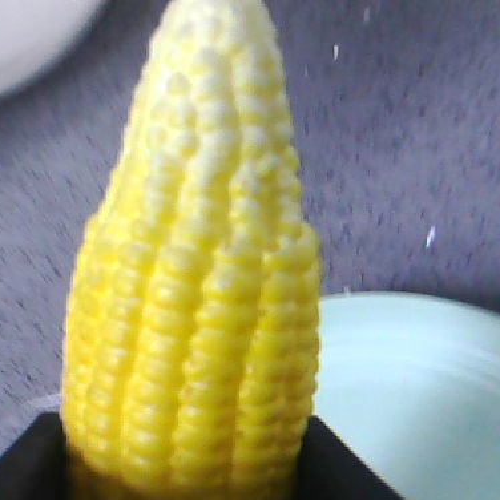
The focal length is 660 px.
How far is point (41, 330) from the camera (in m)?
0.31
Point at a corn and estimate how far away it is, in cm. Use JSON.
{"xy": [192, 345], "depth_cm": 9.1}
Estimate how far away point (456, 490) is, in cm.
23.2
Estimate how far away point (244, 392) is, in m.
0.09
